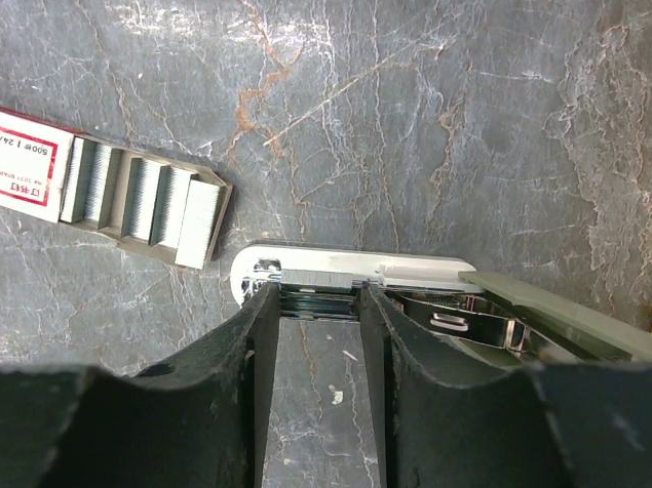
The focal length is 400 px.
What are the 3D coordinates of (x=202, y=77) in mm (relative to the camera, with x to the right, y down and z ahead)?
(-50, -68, 162)

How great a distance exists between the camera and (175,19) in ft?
0.52

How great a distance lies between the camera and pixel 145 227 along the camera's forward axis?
0.17 metres

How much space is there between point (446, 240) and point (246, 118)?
99 mm

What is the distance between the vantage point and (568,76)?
15.7 cm

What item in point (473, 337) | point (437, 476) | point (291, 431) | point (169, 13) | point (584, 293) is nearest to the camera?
point (437, 476)

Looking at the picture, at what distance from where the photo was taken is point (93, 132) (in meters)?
0.17

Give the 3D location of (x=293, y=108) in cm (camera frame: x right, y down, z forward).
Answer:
(-1.3, -5.6, 16.4)

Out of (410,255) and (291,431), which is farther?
(291,431)

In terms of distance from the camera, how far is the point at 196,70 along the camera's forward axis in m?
0.16

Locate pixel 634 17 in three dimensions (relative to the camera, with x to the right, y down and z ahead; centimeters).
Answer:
(11.7, -8.6, 15.2)

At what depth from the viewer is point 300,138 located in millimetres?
167

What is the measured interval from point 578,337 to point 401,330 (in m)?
0.05

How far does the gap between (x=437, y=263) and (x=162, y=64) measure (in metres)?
0.14

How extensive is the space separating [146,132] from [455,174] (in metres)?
0.13

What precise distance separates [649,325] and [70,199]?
0.26 meters

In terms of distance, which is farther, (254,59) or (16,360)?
(16,360)

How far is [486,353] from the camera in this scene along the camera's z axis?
0.13 meters

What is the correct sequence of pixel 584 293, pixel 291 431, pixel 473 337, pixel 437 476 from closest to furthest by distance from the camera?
1. pixel 437 476
2. pixel 473 337
3. pixel 584 293
4. pixel 291 431

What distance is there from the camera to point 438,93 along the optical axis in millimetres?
160

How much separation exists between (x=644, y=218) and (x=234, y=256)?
6.96 inches

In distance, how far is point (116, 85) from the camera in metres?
0.16
